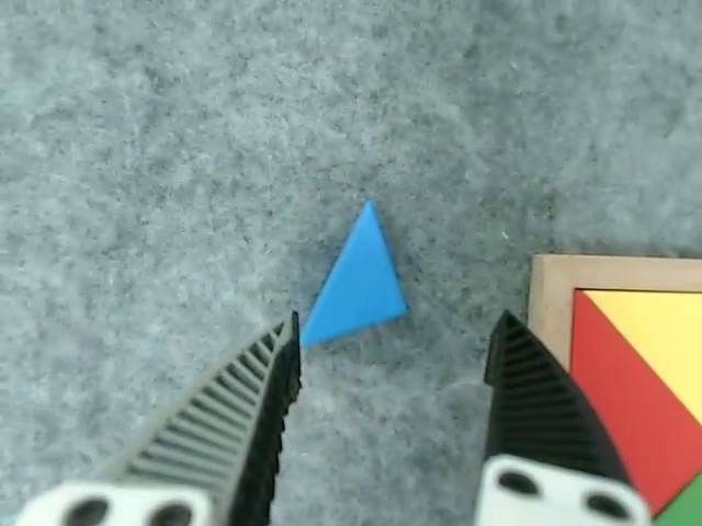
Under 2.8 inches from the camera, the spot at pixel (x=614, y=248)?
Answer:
no
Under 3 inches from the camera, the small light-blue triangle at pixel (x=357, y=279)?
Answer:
no
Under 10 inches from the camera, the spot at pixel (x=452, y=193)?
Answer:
yes
